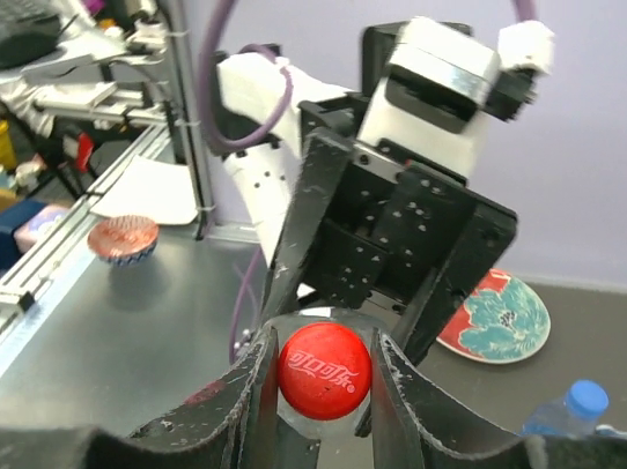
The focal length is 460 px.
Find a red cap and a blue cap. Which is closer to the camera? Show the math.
Red cap: pixel (325, 360), depth ≈ 11.6 cm
Blue cap: pixel (588, 401), depth ≈ 40.4 cm
Compare the depths: 11.6 < 40.4
Answer: red cap
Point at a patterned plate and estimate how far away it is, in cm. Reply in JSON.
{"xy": [500, 326], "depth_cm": 74.1}
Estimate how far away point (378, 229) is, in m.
0.24
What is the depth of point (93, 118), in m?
1.23
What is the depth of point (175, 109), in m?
0.74
